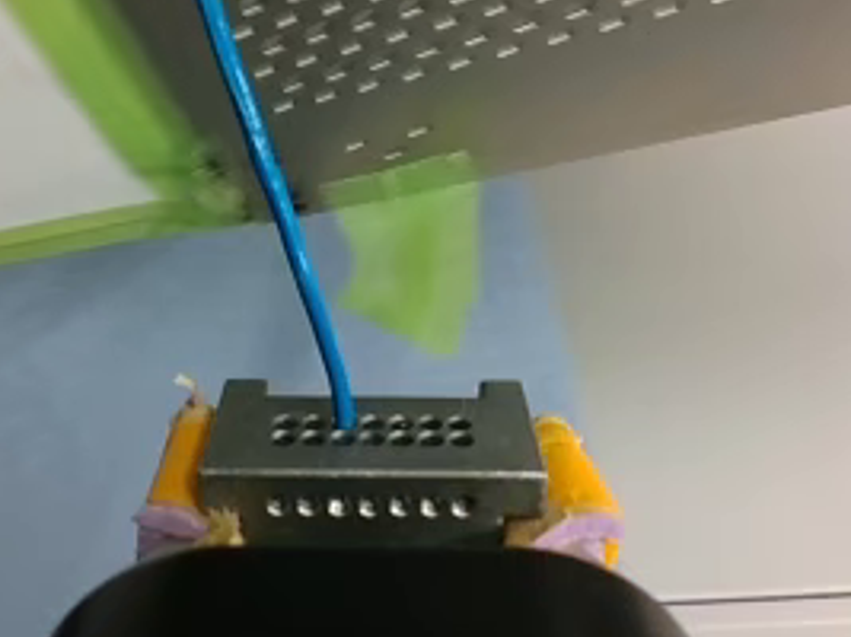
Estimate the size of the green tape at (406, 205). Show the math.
Physical size ≈ 8.6 cm
Opposite edges: (398, 165), (425, 348)
Size in the image = sqrt((425 - 398)^2 + (348 - 165)^2) = 185 px
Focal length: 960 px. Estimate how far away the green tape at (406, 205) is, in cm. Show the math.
Distance = focal length * physical size / size in the image = 960 * 8.6 / 185 = 44.6 cm
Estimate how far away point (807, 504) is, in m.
0.72
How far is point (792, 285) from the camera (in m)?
0.56
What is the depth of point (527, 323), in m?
0.62
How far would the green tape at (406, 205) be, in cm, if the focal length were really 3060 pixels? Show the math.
Distance = focal length * physical size / size in the image = 3060 * 8.6 / 185 = 142.2 cm
